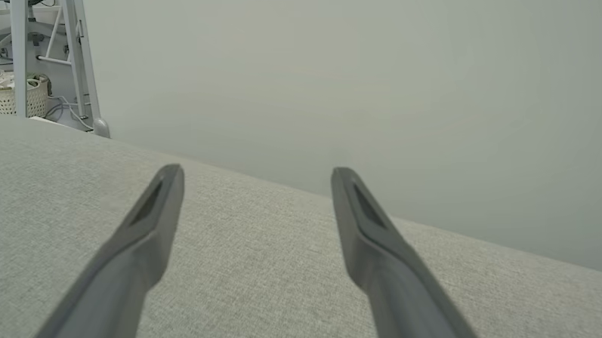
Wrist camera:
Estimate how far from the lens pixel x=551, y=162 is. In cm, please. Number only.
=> 44.3
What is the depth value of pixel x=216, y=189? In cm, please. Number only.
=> 33.5
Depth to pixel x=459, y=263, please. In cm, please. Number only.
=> 29.1
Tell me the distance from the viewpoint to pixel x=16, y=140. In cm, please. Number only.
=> 38.2
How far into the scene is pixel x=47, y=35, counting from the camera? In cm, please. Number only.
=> 231.6
